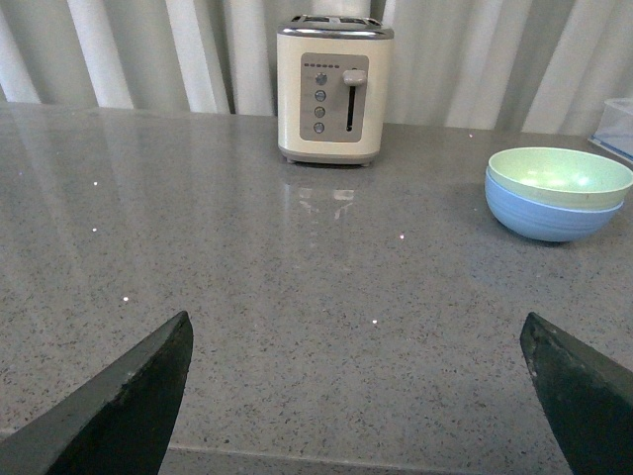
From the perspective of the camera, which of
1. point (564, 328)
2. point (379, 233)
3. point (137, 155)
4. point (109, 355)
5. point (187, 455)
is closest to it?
point (187, 455)

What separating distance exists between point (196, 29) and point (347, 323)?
643 mm

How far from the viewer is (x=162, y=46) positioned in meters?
0.750

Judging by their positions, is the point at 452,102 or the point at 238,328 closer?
the point at 238,328

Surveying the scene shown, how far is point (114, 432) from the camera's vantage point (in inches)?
2.66

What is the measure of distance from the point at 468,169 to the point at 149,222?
0.450 meters

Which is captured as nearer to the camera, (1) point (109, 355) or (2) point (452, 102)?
(1) point (109, 355)

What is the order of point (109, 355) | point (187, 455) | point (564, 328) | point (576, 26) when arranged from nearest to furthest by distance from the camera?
point (187, 455) → point (109, 355) → point (564, 328) → point (576, 26)

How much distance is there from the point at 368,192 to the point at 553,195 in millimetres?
213

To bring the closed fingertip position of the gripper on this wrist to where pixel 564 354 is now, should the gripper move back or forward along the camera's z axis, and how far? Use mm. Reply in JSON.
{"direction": "back", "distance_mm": 17}

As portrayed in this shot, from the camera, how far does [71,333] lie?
28.8 cm

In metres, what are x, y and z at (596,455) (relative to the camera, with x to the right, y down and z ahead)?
(0.055, 0.042, 0.077)

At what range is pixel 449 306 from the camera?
32.9 centimetres

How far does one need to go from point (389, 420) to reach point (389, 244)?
20.0cm

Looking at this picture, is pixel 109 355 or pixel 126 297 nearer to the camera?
pixel 109 355

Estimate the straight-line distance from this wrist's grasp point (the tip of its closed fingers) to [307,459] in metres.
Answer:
0.153

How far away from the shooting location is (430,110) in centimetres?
77.4

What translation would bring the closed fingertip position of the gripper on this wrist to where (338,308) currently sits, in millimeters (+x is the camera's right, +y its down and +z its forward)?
(10, 31, 221)

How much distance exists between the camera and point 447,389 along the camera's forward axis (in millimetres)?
259

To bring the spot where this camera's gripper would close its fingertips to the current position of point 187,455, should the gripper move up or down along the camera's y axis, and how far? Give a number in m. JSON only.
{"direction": "down", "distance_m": 0.097}

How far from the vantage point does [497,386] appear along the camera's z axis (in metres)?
0.262

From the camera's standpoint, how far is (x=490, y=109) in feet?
2.469

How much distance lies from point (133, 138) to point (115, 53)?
0.733 ft

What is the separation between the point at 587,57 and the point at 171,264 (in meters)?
0.781

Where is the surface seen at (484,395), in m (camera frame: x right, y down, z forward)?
(0.110, 0.099, 0.257)

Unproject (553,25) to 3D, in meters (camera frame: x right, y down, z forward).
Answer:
(0.413, -0.379, 0.680)

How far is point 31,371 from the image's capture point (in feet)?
0.851
